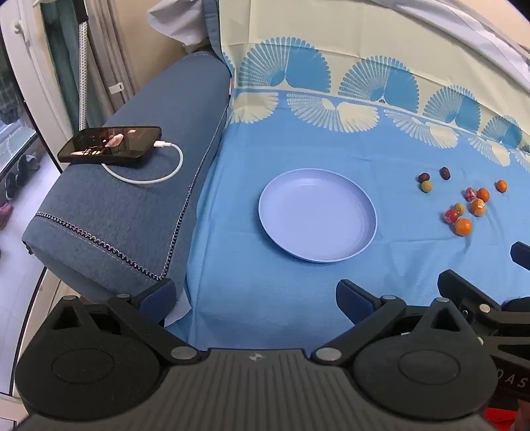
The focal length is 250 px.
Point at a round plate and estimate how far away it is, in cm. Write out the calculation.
Pixel: (317, 214)
Opposite edges: (260, 196), (374, 234)
Apparent size = √((374 - 260)² + (234 - 196)²) = 120 px
Actual size ≈ 20.0 cm
Depth = focal length · actual size / apparent size = 250 · 20.0 / 120 = 41.7 cm
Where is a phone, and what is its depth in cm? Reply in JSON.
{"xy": [109, 146], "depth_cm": 28.0}
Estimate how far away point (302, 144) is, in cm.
54.7
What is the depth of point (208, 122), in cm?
48.0
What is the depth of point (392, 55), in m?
0.520
